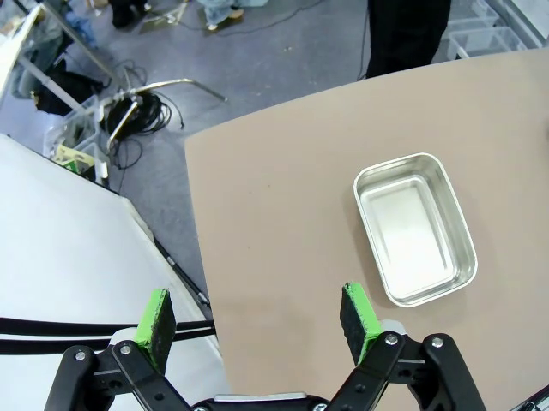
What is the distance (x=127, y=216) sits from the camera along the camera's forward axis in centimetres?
141.8

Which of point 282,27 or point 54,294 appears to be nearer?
point 54,294

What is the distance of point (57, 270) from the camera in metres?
0.737

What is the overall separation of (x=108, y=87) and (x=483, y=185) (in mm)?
2271

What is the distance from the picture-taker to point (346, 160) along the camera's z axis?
0.453m

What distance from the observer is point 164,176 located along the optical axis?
155.6 cm

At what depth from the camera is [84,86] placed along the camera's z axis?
1.873m

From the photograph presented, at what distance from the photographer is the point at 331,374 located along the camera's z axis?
372 mm

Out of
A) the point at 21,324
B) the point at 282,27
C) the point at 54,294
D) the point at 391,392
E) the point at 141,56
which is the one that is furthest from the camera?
the point at 141,56

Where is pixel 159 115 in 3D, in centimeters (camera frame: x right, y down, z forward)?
(-63.8, -57.1, 169.6)

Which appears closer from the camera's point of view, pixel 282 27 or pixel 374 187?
pixel 374 187

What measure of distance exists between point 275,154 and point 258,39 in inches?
61.46

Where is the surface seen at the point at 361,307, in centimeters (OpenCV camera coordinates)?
(3.7, 3.8, 11.7)

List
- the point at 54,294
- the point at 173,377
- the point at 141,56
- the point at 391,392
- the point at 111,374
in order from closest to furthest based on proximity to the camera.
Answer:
1. the point at 111,374
2. the point at 391,392
3. the point at 54,294
4. the point at 173,377
5. the point at 141,56

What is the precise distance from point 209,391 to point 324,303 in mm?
736

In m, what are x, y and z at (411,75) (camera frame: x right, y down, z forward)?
(0.251, -0.239, 0.469)

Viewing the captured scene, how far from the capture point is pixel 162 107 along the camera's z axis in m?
1.713

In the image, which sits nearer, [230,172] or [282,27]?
[230,172]

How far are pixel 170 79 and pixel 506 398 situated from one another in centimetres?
209.1

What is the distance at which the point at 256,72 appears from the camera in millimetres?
1625

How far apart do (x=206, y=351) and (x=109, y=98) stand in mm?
1697

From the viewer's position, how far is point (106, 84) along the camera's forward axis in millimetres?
1925

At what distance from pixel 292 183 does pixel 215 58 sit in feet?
5.262
